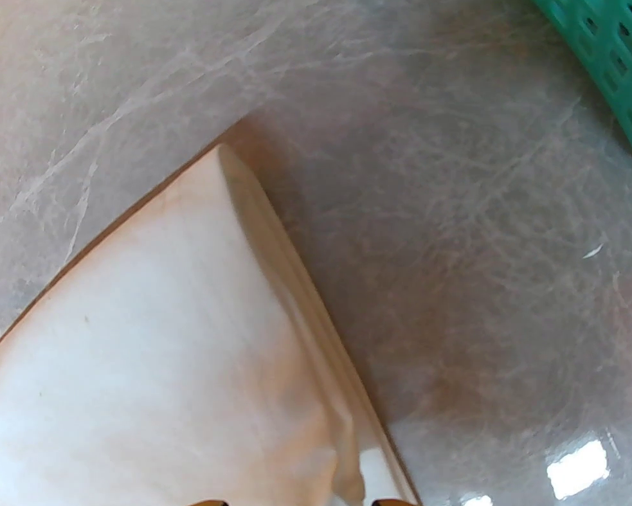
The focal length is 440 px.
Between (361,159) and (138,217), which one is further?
(138,217)

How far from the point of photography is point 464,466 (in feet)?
0.341

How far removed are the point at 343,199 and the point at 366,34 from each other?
51 millimetres

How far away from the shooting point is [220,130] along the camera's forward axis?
0.422 feet

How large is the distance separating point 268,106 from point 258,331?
66mm

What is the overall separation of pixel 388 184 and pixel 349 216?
0.045 ft

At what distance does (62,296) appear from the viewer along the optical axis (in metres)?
0.150

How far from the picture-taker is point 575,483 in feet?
0.305

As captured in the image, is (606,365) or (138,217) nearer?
(606,365)

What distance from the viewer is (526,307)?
10.1cm

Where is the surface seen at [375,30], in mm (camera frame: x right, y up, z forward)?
(19, 66, 114)

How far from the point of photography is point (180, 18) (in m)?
0.134

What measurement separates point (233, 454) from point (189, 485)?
25mm

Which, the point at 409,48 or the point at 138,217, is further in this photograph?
the point at 138,217

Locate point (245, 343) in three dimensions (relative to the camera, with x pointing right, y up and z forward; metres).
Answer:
(-0.020, -0.026, 0.123)

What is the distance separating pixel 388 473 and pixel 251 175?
94 millimetres

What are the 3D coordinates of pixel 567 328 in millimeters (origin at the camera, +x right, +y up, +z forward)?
(66, -18, 97)

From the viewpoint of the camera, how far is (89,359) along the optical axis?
14.4 cm

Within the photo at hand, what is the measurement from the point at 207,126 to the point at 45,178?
0.085m

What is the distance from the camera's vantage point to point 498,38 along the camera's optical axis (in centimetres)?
10.3

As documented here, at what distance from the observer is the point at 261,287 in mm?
121
